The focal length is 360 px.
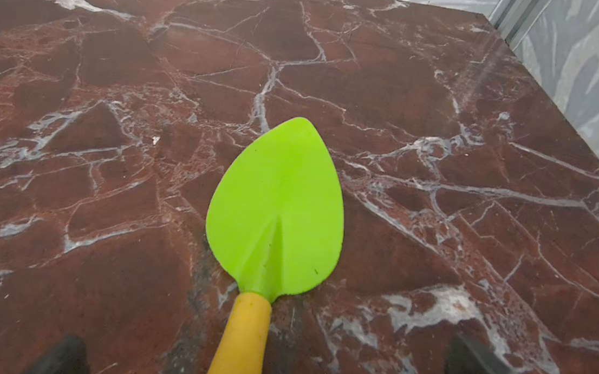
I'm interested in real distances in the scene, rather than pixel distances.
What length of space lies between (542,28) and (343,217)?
0.39 metres

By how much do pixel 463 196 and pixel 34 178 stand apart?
0.26m

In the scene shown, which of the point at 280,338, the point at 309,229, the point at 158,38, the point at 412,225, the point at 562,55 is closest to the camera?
the point at 280,338

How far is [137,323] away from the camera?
16.0 cm

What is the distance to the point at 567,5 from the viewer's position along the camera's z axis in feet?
1.35

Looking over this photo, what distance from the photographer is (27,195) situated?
0.582 ft

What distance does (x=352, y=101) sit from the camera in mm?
286

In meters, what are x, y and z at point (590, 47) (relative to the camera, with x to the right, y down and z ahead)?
(0.291, -0.133, 0.388)

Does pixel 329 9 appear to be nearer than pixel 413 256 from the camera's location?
No

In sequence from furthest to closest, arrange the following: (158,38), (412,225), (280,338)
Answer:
(158,38) > (412,225) > (280,338)

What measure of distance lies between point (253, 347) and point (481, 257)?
14.9 centimetres

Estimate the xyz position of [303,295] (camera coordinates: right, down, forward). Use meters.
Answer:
(0.001, 0.049, 0.188)

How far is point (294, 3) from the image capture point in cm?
35.6

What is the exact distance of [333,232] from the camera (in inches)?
7.91

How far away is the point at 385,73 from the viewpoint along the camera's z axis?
1.052ft

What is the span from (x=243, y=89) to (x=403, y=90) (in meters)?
0.14

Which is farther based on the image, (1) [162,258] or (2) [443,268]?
(2) [443,268]

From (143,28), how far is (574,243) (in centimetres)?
33.8

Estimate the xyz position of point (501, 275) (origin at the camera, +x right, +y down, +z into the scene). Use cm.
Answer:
(11.2, 4.5, 22.7)

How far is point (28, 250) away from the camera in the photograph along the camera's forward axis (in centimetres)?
16.4

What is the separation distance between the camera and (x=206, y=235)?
0.628 ft

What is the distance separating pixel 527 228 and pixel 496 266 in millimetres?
44
